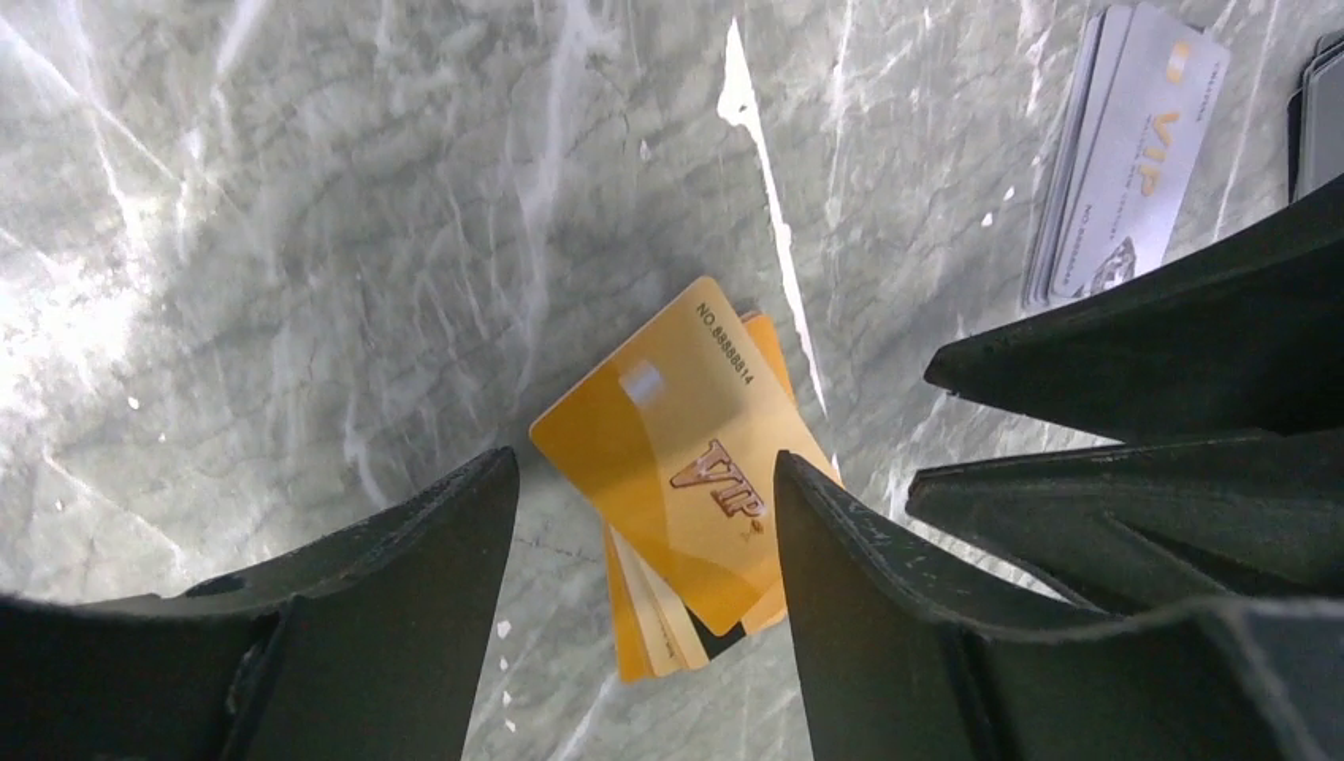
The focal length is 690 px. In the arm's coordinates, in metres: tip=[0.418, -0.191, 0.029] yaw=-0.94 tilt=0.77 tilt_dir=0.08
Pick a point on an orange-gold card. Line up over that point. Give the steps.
Orange-gold card: pixel (669, 428)
Going straight down, the gripper lands at: (623, 450)
Error right in the picture: about 0.012 m
Error up in the picture: about 0.004 m
Picture right, in the arm's axes = (cos(yaw), sin(yaw)) = (cos(-0.94), sin(-0.94)) = (0.590, -0.808)
Picture up, in the arm's axes = (-sin(yaw), cos(yaw)) = (0.808, 0.590)
Move = error right * picture right + error up * picture up = 0.012 * (0.590, -0.808) + 0.004 * (0.808, 0.590) = (0.010, -0.007) m
Target = tip + move = (0.418, -0.191) + (0.010, -0.007) = (0.428, -0.198) m
Length of the move = sqrt(0.010^2 + (-0.007)^2) = 0.012 m
Lined up already (within 0.02 m)? 0.012 < 0.02, so yes
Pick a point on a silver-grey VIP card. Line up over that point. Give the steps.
Silver-grey VIP card: pixel (1173, 62)
Going straight down, the gripper lands at: (623, 450)
Error right in the picture: about 0.188 m
Error up in the picture: about 0.101 m
Picture right, in the arm's axes = (cos(yaw), sin(yaw)) = (cos(-0.94), sin(-0.94)) = (0.590, -0.808)
Picture up, in the arm's axes = (-sin(yaw), cos(yaw)) = (0.808, 0.590)
Move = error right * picture right + error up * picture up = 0.188 * (0.590, -0.808) + 0.101 * (0.808, 0.590) = (0.193, -0.092) m
Target = tip + move = (0.418, -0.191) + (0.193, -0.092) = (0.611, -0.283) m
Length of the move = sqrt(0.193^2 + (-0.092)^2) = 0.214 m
Lined up already (within 0.02 m)? 0.214 >= 0.02, so no
